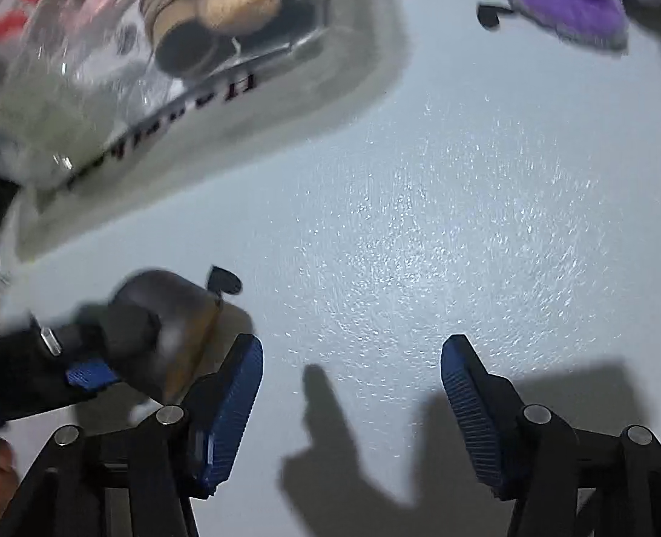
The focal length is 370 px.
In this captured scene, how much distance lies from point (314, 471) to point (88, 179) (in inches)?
11.25

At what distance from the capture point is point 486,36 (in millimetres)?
157

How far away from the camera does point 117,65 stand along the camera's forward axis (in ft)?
0.789

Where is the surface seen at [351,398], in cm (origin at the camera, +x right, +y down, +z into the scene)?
(0.8, 5.4, 14.9)

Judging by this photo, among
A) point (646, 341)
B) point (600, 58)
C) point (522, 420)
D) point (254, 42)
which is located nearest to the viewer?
point (522, 420)

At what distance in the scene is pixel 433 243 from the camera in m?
0.149

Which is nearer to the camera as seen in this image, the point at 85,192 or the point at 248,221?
the point at 248,221

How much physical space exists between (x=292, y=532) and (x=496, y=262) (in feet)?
0.508

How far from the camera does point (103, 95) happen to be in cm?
23.1

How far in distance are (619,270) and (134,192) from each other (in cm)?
28.4

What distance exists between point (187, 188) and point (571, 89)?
0.715 feet

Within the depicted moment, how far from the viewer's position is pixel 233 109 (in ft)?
0.692

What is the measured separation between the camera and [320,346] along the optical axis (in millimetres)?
159

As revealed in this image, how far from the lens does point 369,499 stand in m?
0.137

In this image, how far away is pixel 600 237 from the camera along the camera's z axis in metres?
0.121

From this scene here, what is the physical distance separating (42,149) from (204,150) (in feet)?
0.527

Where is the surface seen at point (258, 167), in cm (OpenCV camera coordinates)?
(-3.9, -5.4, 19.3)

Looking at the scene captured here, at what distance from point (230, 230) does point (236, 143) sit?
2.09 inches

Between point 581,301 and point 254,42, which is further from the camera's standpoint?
point 254,42

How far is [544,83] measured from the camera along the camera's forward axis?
0.462 feet

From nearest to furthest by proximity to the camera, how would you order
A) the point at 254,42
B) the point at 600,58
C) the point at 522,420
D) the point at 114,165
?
the point at 522,420
the point at 600,58
the point at 254,42
the point at 114,165

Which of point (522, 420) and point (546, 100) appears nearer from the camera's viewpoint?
point (522, 420)

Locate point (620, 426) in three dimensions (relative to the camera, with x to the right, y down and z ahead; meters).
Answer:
(0.111, 0.065, 0.104)
